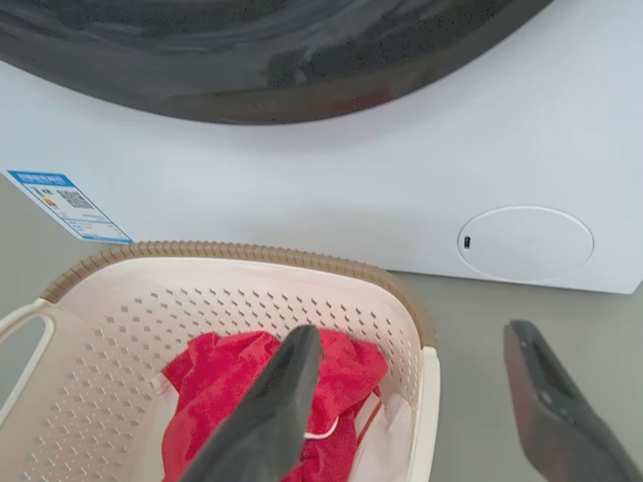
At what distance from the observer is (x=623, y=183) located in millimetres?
265

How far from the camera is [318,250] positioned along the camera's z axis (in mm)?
443

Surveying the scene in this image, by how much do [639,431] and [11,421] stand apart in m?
0.47

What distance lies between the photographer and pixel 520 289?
418 mm

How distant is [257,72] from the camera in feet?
0.84

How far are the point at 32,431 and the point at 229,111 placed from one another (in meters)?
0.26

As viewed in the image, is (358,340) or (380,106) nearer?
(380,106)

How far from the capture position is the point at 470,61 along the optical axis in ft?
0.68

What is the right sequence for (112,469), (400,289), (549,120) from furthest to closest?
(112,469) > (400,289) > (549,120)

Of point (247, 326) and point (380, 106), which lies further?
point (247, 326)

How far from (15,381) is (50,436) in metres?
0.20

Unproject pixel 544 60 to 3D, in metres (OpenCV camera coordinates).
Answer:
(0.112, -0.091, 0.216)

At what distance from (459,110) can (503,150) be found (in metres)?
0.04

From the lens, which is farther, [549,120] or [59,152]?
[59,152]

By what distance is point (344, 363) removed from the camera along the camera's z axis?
1.102 feet

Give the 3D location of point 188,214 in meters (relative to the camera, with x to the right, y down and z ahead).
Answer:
(-0.121, -0.024, 0.451)

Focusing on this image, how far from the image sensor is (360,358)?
348 mm

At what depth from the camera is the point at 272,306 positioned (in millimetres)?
383

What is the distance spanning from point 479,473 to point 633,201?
0.24 meters

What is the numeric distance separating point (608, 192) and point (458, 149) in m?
0.11

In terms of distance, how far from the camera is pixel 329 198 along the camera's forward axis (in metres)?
0.37

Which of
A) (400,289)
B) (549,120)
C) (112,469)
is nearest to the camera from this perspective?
(549,120)

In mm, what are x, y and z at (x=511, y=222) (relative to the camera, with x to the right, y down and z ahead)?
(145, -14, 330)
